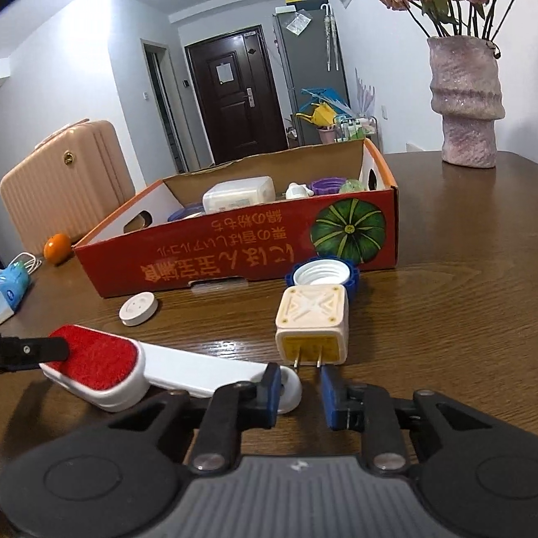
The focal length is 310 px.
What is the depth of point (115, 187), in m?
0.523
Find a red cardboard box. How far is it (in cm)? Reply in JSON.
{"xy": [258, 252], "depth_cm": 25.3}
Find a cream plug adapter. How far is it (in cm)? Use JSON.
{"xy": [311, 323], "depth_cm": 17.2}
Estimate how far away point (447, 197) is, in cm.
35.9
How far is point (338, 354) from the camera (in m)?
0.176
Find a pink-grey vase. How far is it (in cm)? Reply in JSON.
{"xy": [467, 99], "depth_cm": 37.0}
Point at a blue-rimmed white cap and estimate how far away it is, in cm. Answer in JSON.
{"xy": [320, 275], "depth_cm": 22.7}
